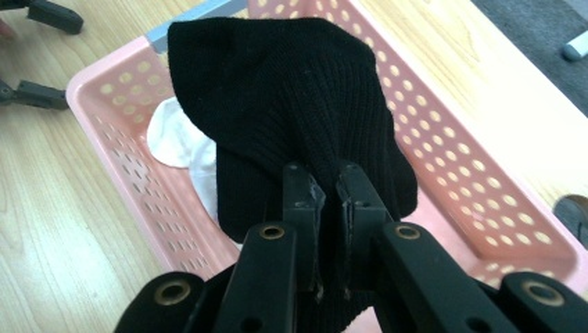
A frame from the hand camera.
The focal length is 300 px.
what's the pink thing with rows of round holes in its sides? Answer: It's a plastic basket.
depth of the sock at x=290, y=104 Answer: 3.6 inches
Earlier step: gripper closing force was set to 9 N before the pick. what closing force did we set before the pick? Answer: The closing force was set to 9 N.
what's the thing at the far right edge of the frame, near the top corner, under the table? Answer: It looks like part of a light grey-blue rod or leg over the dark grey carpet, but it's cut off by the frame.
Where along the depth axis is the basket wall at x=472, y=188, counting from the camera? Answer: 8.9 inches
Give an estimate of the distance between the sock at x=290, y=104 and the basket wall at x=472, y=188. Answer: 7.6 inches
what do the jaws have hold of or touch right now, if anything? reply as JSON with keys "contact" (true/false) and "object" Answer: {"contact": true, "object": "black ribbed knit fabric"}
